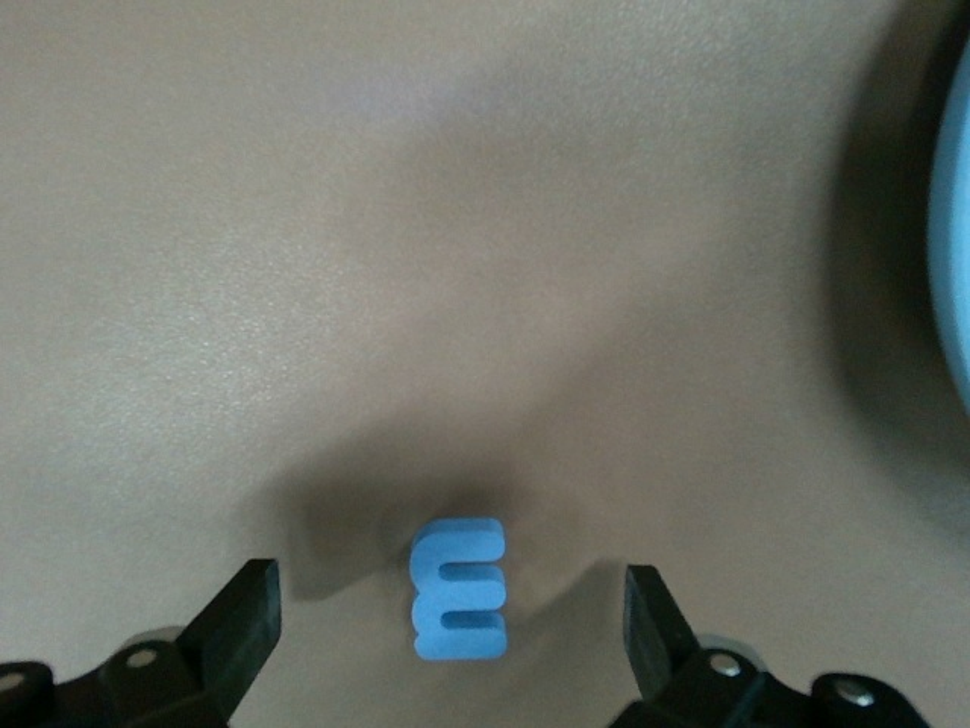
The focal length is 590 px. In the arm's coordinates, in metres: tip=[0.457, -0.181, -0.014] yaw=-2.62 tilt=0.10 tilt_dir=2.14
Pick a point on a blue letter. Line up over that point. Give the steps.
Blue letter: at (458, 589)
Spot straight below the gripper: (452, 592)
Error right in the image: about 0.003 m
Error up in the image: about 0.009 m
Image right, in the arm's axes = (cos(yaw), sin(yaw)) = (cos(-2.62), sin(-2.62)) = (-0.867, -0.498)
Image up, in the arm's axes = (-sin(yaw), cos(yaw)) = (0.498, -0.867)
Move = error right * image right + error up * image up = 0.003 * (-0.867, -0.498) + 0.009 * (0.498, -0.867) = (0.002, -0.009) m
New position = tip + move = (0.457, -0.181) + (0.002, -0.009) = (0.459, -0.190) m
Length of the move = sqrt(0.002^2 + (-0.009)^2) = 0.009 m
Lined up before moving (within 0.02 m)? 0.009 < 0.02, so yes
